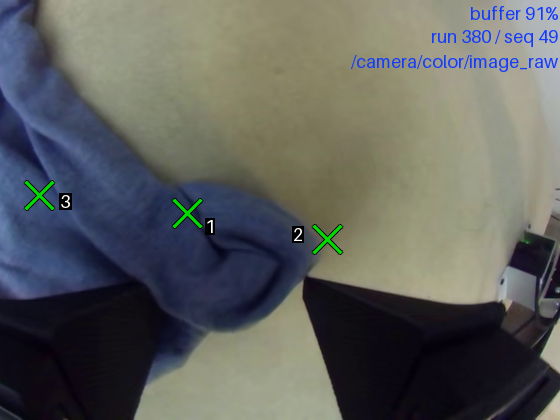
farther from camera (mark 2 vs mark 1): Mark 2
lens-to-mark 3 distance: 2.9 in
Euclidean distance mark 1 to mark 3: 2.5 in
